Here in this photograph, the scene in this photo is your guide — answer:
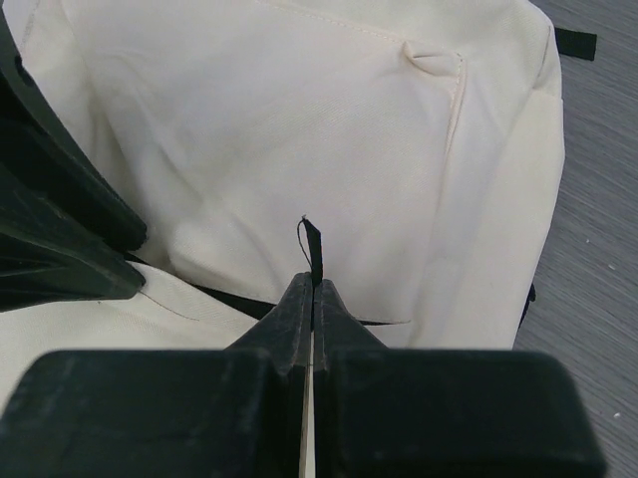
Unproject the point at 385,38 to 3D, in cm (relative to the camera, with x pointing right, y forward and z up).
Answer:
(3.7, 22.3, 11.5)

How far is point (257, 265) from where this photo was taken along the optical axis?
18.4 cm

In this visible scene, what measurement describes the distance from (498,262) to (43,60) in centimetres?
26.5

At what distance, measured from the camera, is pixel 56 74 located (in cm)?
20.3

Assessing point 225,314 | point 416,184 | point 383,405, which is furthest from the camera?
point 416,184

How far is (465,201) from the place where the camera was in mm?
206

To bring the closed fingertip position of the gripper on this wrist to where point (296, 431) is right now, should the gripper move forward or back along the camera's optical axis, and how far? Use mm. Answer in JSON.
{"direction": "back", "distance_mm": 87}

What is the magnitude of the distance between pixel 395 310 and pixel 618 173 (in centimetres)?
20.6

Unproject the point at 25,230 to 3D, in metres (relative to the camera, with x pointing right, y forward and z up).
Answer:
(-0.084, 0.110, 0.002)

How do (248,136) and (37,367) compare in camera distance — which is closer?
(37,367)

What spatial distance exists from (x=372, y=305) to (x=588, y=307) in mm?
156

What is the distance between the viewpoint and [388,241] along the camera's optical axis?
19.3 centimetres

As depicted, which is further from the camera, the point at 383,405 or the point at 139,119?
the point at 139,119

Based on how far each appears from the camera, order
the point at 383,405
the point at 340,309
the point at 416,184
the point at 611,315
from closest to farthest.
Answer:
the point at 383,405
the point at 340,309
the point at 416,184
the point at 611,315

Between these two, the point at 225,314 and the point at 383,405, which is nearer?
the point at 383,405

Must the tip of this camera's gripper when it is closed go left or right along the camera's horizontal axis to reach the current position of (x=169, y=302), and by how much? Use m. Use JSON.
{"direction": "left", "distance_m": 0.066}

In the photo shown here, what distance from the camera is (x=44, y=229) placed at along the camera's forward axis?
0.12m

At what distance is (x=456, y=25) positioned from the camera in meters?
0.23

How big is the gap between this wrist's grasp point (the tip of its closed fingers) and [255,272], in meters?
0.04

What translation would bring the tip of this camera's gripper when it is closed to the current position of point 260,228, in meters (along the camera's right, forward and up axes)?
(-0.026, 0.042, 0.023)

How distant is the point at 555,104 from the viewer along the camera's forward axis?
8.75 inches

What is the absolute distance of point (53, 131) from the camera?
0.13 meters

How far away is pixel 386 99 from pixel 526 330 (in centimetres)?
16.6

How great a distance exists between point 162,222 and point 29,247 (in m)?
0.07

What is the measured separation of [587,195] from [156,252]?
0.28 m

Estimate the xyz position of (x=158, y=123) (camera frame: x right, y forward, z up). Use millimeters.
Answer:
(-84, 202, 60)

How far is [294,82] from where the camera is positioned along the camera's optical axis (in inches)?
8.24
